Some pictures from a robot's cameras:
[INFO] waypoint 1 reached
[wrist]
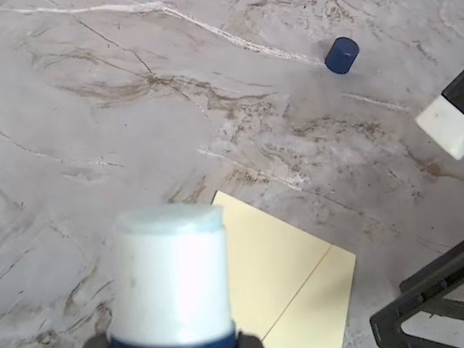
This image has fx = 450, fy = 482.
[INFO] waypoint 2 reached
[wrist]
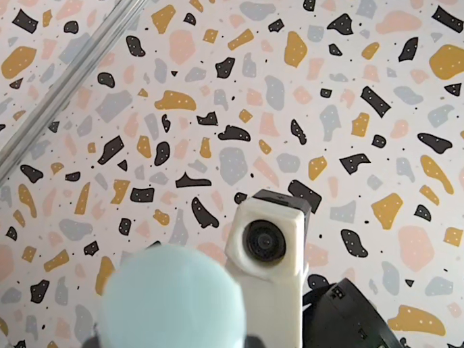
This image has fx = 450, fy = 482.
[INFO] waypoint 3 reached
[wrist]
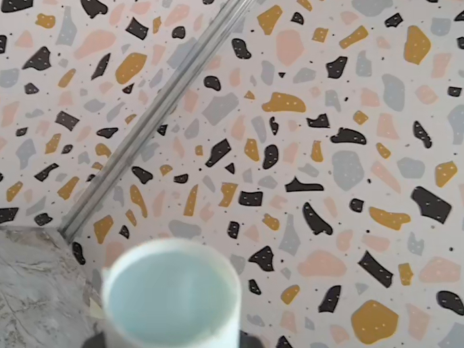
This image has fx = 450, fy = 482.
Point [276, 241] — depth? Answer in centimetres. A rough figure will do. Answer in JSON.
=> {"result_cm": 80}
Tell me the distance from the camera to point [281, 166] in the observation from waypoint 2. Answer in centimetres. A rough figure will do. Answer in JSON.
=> {"result_cm": 79}
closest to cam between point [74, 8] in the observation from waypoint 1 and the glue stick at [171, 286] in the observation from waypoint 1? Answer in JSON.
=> {"result": "glue stick at [171, 286] in the observation from waypoint 1"}
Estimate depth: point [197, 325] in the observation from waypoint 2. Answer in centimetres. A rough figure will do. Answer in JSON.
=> {"result_cm": 8}
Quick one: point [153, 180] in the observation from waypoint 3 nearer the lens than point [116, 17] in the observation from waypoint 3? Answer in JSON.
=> {"result": false}
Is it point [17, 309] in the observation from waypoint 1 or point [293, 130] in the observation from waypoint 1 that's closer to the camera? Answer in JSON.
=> {"result": "point [17, 309] in the observation from waypoint 1"}
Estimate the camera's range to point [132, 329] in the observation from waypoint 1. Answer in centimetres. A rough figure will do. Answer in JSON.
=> {"result_cm": 9}
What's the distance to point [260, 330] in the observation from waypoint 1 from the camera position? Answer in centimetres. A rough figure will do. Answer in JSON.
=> {"result_cm": 31}
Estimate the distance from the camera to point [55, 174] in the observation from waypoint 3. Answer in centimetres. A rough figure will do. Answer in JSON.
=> {"result_cm": 79}
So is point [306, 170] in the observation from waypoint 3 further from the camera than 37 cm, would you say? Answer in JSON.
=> {"result": true}
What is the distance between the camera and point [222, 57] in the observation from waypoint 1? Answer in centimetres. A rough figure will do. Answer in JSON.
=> {"result_cm": 43}
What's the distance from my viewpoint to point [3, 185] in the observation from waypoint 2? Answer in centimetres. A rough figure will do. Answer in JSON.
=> {"result_cm": 83}
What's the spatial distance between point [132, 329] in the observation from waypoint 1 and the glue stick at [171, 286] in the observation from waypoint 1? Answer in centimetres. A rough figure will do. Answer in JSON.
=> {"result_cm": 1}
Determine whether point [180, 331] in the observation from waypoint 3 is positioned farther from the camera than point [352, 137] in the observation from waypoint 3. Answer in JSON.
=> {"result": false}
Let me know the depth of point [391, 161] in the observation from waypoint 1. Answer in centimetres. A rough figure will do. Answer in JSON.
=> {"result_cm": 41}
